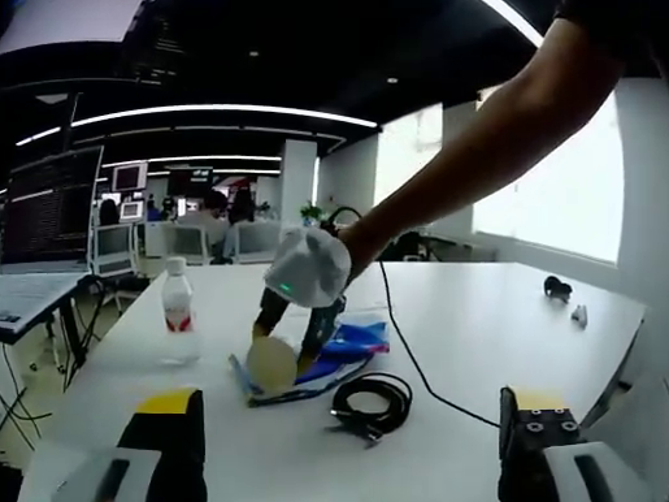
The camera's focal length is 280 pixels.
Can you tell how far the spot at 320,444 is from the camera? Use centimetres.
26 cm.
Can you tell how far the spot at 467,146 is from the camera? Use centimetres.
25 cm.
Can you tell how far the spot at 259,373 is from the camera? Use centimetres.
32 cm.
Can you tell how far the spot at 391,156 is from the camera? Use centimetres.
450 cm.
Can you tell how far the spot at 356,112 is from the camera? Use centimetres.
439 cm.
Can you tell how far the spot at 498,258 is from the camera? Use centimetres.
254 cm.
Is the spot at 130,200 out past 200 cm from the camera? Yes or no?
Yes.
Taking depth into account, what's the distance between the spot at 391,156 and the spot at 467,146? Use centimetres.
459 cm.
